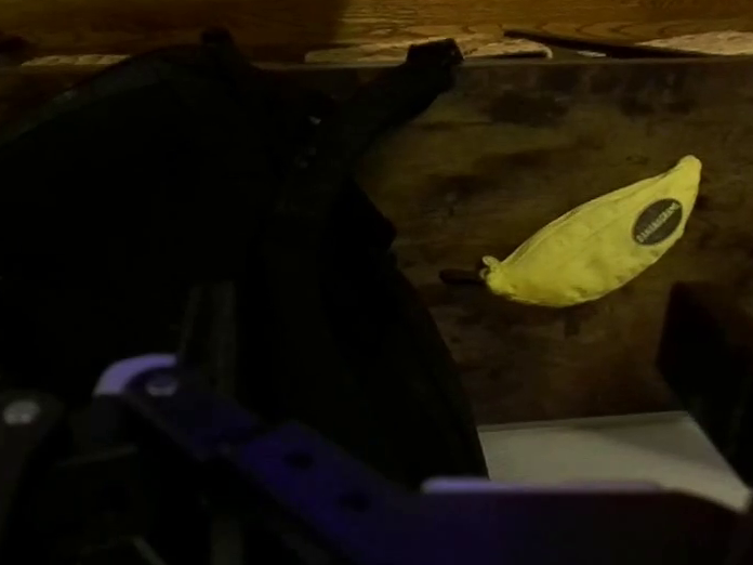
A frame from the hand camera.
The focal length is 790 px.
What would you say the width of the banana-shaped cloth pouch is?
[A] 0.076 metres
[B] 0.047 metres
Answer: A
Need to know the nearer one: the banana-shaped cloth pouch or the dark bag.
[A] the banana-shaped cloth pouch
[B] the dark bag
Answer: B
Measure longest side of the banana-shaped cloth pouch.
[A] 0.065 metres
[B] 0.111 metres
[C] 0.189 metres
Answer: C
